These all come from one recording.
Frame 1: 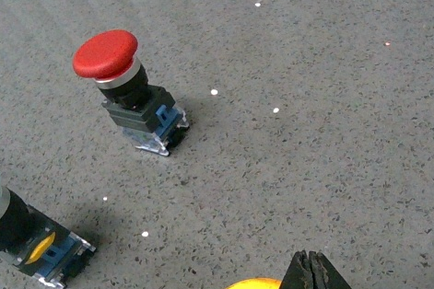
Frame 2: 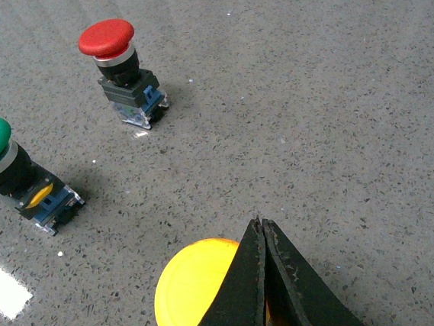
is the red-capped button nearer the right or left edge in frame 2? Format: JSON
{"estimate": "left"}
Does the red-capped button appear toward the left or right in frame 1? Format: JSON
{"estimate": "left"}
